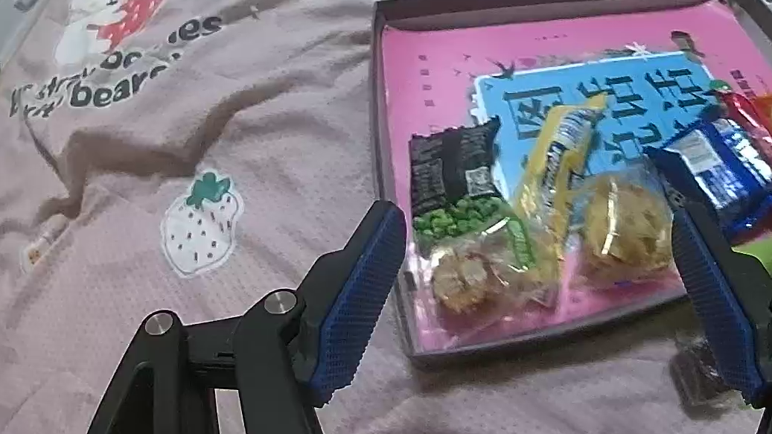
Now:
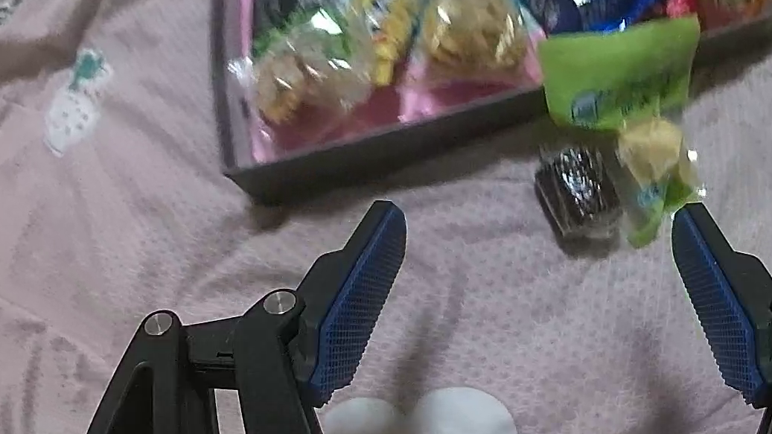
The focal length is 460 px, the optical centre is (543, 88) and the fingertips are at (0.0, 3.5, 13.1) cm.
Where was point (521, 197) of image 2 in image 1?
[658, 374]
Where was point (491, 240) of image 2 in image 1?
[631, 408]
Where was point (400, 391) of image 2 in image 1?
out of view
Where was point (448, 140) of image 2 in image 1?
[605, 329]
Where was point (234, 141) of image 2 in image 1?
[407, 320]
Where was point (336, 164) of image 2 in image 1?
[511, 349]
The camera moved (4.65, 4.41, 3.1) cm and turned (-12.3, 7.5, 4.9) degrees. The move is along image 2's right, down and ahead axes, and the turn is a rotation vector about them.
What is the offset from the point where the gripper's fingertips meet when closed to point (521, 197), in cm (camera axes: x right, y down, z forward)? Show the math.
Match in image 1: (658, 374)
Lens distortion: too large to triangulate
Depth by eye ~ 18.0 cm
Right of the camera = (x - centre x) * depth / focal length = (521 - 543) * 18.0 / 460 = -0.9 cm
Down from the camera = (y - centre y) * depth / focal length = (197 - 88) * 18.0 / 460 = 4.3 cm
From the fingertips = (right, down, depth) - fingertips = (-0.9, 4.3, 18.0) - (0.0, 3.5, 13.1) = (-0.9, 0.8, 4.9) cm
Between the fingers? no
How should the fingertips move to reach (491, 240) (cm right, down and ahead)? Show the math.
Match in image 1: (631, 408)
Lens distortion: too large to triangulate
Depth by eye ~ 16.8 cm
Right of the camera ~ -2.0 cm
Down from the camera ~ 5.8 cm
From the fingertips = (right, down, depth) - fingertips = (-2.0, 5.8, 16.8) - (0.0, 3.5, 13.1) = (-2.0, 2.3, 3.7) cm
Between the fingers? no
